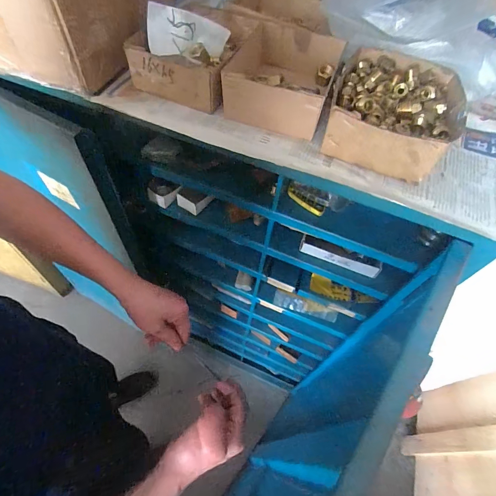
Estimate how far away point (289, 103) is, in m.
0.37
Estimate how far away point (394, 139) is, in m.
0.34
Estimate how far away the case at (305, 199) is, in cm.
48.1
